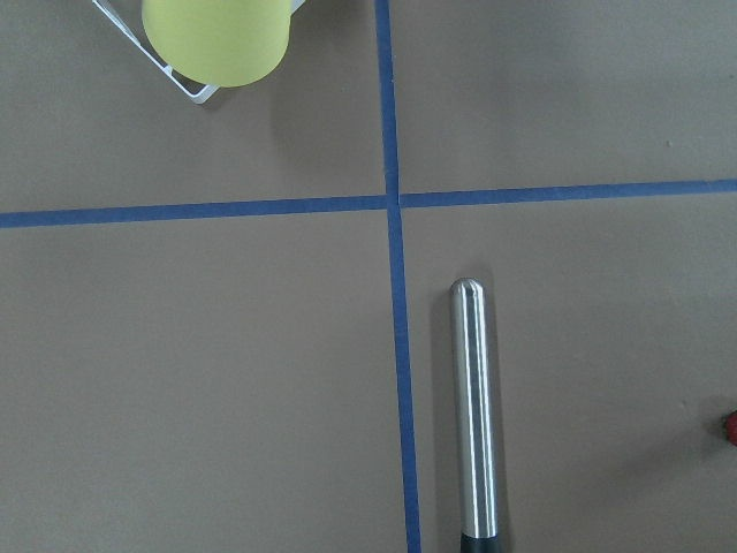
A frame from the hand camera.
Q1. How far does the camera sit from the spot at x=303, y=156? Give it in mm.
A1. 369 millimetres.

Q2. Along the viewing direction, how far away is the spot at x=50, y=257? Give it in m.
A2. 0.355 metres.

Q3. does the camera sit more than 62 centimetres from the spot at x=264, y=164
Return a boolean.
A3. False

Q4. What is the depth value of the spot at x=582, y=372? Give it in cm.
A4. 38.6 centimetres.

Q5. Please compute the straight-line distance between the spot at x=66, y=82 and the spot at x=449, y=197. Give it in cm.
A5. 27.0 centimetres.

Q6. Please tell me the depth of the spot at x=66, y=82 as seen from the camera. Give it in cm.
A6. 35.5 centimetres.

